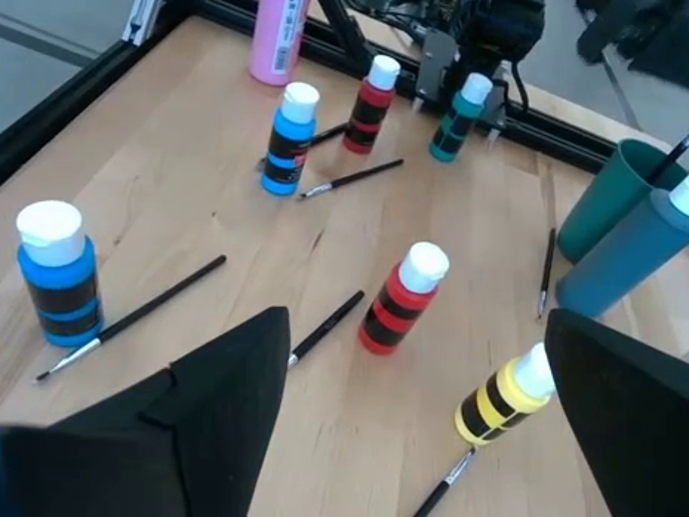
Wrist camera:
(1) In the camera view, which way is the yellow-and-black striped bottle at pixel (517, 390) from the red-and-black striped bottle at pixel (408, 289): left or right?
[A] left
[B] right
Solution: B
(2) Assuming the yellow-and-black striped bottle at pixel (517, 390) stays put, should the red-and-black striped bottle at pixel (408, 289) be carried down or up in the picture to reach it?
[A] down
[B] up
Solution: A
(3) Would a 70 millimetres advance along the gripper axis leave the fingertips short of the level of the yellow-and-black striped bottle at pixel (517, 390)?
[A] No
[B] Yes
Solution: B
